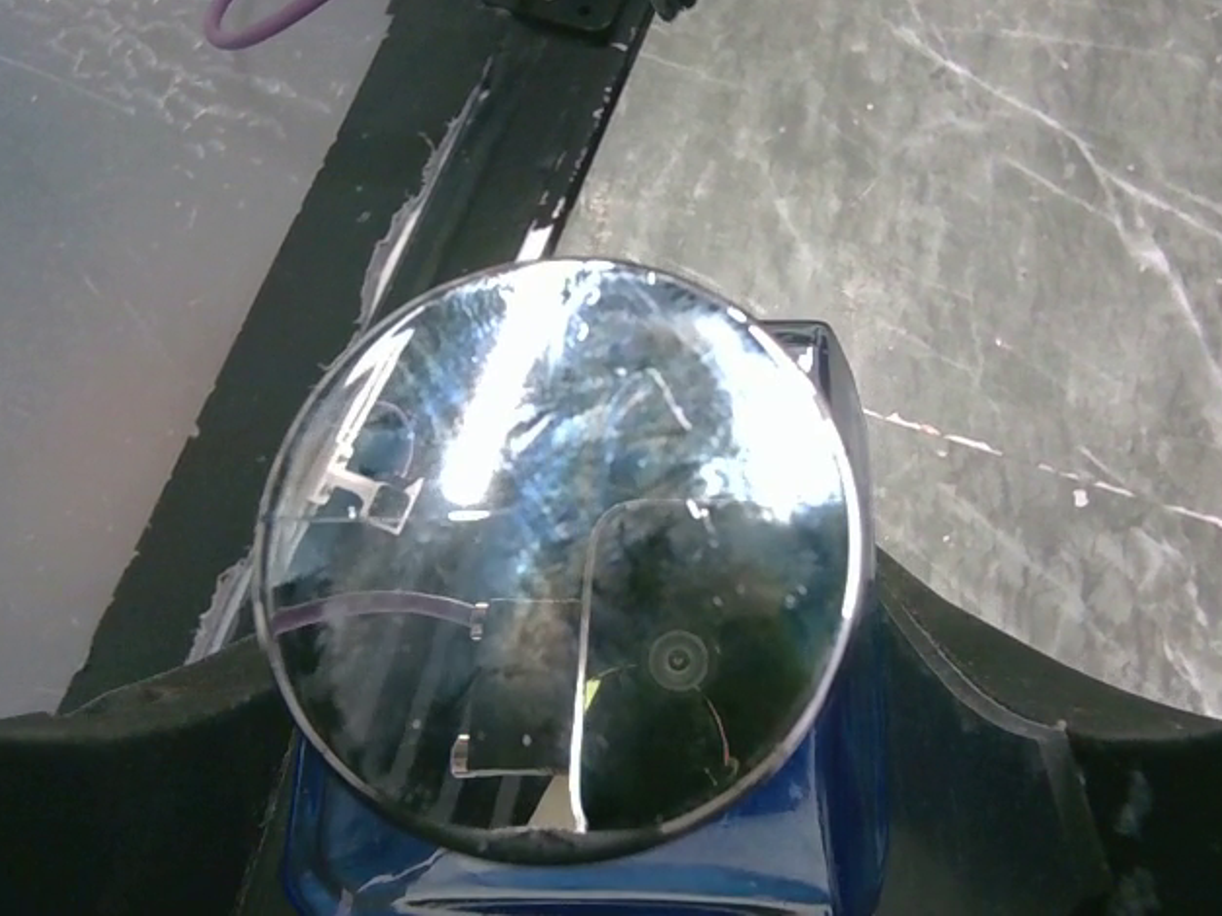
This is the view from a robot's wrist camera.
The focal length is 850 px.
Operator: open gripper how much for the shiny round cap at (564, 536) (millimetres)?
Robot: 57 millimetres
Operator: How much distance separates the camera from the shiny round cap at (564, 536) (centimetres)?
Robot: 8.1 centimetres
